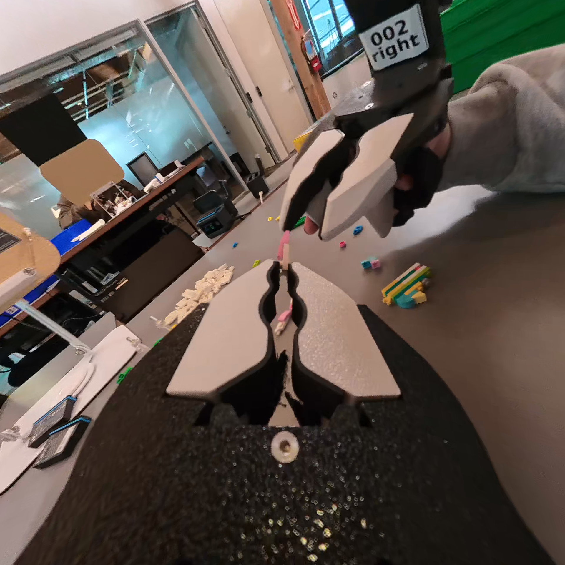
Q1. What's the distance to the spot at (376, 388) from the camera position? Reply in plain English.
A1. About 6.5 centimetres.

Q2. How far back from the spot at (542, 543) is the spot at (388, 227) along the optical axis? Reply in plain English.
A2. 8.2 centimetres, approximately.

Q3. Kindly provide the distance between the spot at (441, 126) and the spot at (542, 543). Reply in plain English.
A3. ~19.6 centimetres

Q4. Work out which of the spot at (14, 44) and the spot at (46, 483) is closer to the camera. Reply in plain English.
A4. The spot at (46, 483) is the nearer one.

